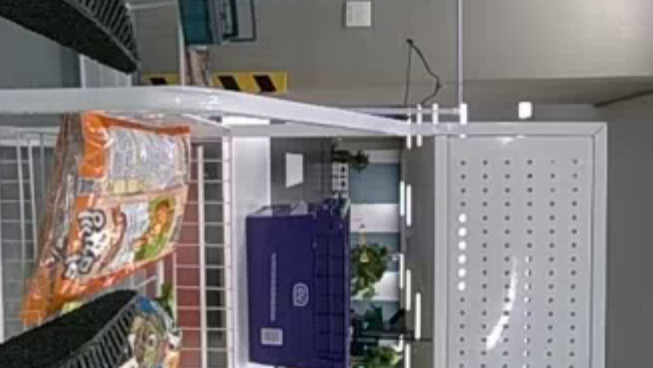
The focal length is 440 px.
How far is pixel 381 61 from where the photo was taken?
86.18 inches

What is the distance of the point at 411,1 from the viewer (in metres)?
2.148

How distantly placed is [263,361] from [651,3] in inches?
91.85

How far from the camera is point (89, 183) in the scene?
1.044 feet

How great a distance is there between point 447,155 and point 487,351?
23.9 cm

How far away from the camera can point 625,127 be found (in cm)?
253.9

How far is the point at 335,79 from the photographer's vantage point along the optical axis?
222.0cm

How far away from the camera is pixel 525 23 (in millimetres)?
2114

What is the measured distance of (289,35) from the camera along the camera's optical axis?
222.1cm

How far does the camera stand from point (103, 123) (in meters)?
0.332

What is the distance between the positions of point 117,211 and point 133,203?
21 millimetres

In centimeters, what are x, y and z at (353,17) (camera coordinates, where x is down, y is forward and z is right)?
(-84.1, 217.3, 13.4)

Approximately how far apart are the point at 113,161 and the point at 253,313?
3.895 feet

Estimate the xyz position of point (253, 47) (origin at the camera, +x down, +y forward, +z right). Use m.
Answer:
(-0.718, 2.249, -0.384)

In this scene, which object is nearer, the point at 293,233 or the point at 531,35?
the point at 293,233

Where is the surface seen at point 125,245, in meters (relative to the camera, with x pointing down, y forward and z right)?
(0.054, 0.374, -0.177)

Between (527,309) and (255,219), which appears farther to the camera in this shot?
(255,219)

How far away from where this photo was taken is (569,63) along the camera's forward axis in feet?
6.855

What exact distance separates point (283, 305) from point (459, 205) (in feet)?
3.330

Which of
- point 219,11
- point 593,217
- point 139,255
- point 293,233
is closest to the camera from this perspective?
point 139,255

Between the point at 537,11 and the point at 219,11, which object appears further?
the point at 537,11

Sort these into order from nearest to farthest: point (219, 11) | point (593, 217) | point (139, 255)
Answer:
point (139, 255), point (593, 217), point (219, 11)

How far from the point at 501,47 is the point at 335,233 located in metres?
1.392
